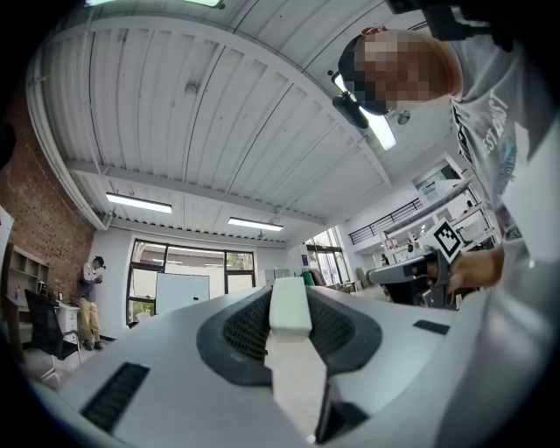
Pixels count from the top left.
Input: Kindly provide the distance between the spot at (339, 151) and the spot at (308, 141). In metres, please. Round it.
Output: 0.5 m
Input: what's the real distance the spot at (176, 251) to the spot at (255, 163)
In metres, please. Round it.
Output: 2.8 m
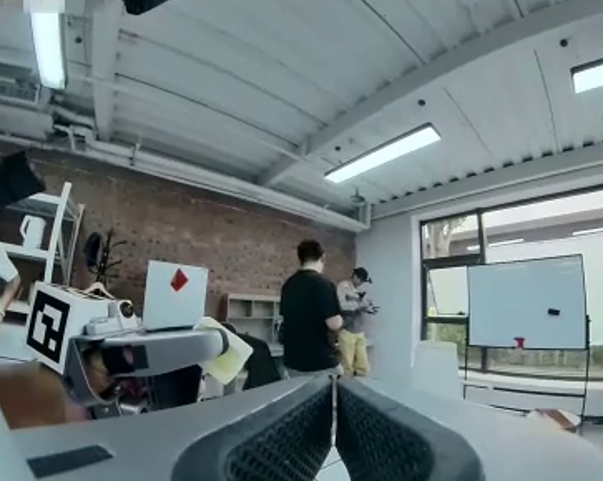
Input: Kindly provide the distance between the spot at (271, 304) and the spot at (256, 160). In metres, please. Round it.
Output: 1.8 m
Input: what's the real distance the spot at (494, 324) to the spot at (165, 153)
In metres, please. Round it.
Output: 4.2 m
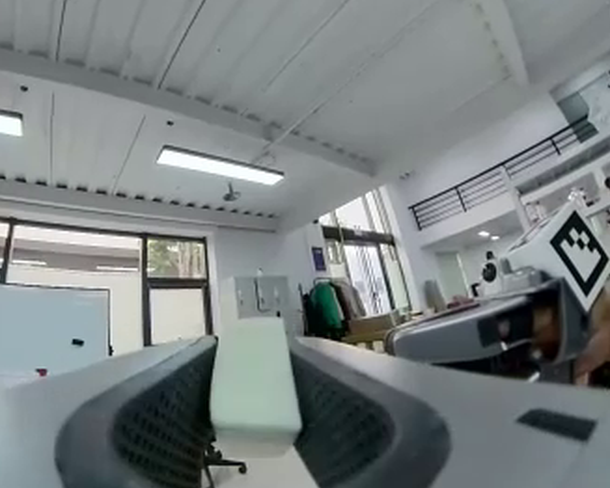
Input: Kindly provide the distance between the spot at (101, 120) and the spot at (329, 101). In metres, please. Round it.
Output: 1.9 m
Input: what's the real distance the spot at (2, 189) to the spot at (303, 101)
In metres, please. Round it.
Output: 3.2 m
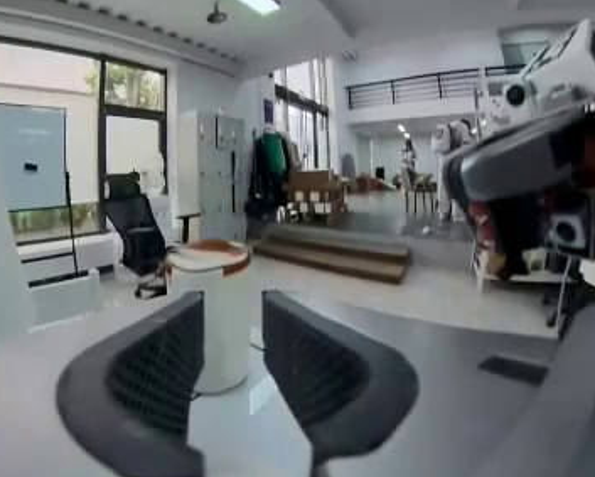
Input: Kindly provide the distance between the spot at (395, 236) and the spot at (284, 182). In metres, please. Round it.
Output: 1.9 m
Input: what's the real distance the spot at (142, 221) to the spot at (44, 98)
In metres, please. Round it.
Output: 1.8 m
